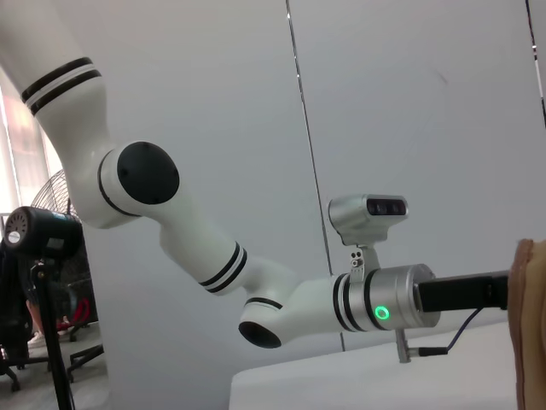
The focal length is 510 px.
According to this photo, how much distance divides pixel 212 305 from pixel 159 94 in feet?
1.17

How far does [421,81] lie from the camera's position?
87.4 cm

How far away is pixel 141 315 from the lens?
2.820 ft

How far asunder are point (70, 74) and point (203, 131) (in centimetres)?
40.6

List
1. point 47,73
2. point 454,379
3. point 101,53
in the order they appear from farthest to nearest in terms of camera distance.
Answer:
1. point 101,53
2. point 454,379
3. point 47,73

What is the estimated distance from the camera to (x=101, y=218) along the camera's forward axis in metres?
0.48

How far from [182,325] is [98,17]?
51.6 centimetres

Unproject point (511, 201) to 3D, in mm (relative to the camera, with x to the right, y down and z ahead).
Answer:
(397, -9, 890)

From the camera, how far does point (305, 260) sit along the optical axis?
86.7 centimetres

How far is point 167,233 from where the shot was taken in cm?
50.9

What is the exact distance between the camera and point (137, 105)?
84.2cm

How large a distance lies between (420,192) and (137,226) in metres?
0.48

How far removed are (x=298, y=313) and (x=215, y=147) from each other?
391 mm

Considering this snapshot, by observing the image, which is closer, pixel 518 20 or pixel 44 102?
pixel 44 102

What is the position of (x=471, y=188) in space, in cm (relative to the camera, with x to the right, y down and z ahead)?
(32.8, -3.1, 88.5)

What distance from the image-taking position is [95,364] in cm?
327.2

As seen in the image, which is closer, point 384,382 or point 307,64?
point 384,382

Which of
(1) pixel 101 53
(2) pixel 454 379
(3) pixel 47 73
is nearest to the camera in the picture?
(3) pixel 47 73

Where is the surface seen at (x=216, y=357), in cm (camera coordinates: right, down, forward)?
(-10.5, 25.2, 86.6)

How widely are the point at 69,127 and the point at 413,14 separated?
2.070 ft

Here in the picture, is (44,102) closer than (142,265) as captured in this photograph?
Yes

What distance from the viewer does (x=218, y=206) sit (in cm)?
85.5

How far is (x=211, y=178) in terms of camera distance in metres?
0.85
